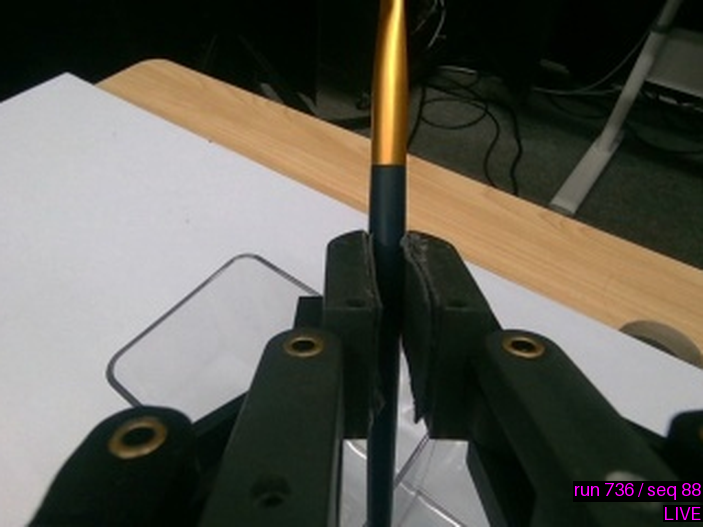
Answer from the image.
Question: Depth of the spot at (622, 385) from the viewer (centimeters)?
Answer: Measured from the camera, the spot at (622, 385) is 24.3 cm away.

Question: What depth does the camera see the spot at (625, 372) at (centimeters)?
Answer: The camera is separated from the spot at (625, 372) by 24.8 cm.

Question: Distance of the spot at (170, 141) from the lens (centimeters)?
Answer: The range from the camera to the spot at (170, 141) is 38.5 cm.

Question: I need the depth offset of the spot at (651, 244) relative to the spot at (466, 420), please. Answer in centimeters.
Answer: Relative to the spot at (466, 420), the spot at (651, 244) is further back by 121.4 cm.

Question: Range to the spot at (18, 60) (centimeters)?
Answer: The distance between the camera and the spot at (18, 60) comes out to 70.9 cm.

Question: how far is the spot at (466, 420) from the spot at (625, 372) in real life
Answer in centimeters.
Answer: The actual distance between the spot at (625, 372) and the spot at (466, 420) is close to 20.8 cm.

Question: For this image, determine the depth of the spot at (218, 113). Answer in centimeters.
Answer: The spot at (218, 113) has a depth from the camera of 44.9 cm.

